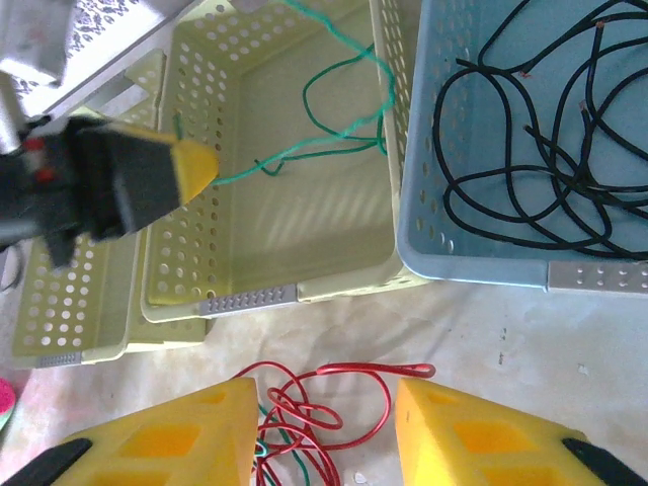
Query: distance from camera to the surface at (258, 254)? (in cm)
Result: Estimated at 35.2 centimeters.
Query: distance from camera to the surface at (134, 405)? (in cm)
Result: Estimated at 40.0 centimeters.
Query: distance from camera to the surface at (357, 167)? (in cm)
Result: Estimated at 31.6 centimeters.
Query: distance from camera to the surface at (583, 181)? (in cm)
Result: Estimated at 22.0 centimeters.
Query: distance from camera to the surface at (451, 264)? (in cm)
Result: Estimated at 17.4 centimeters.
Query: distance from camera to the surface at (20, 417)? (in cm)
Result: Estimated at 51.9 centimeters.
